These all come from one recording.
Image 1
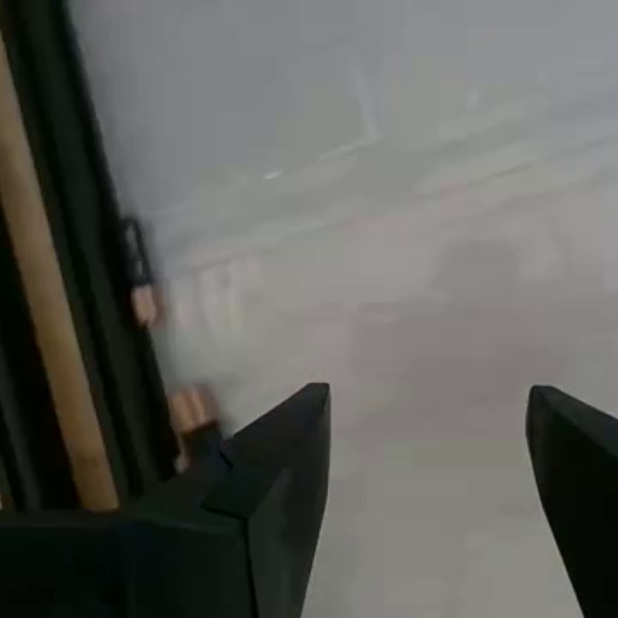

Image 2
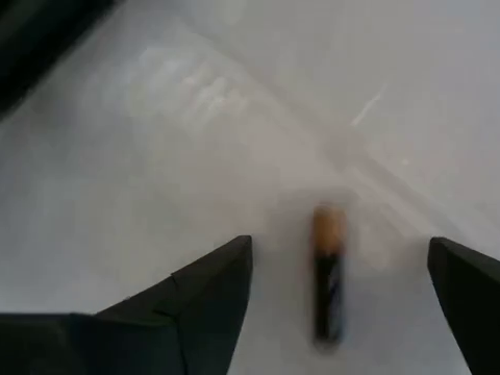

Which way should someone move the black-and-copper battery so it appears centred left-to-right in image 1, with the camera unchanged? right
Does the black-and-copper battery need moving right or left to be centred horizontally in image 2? left
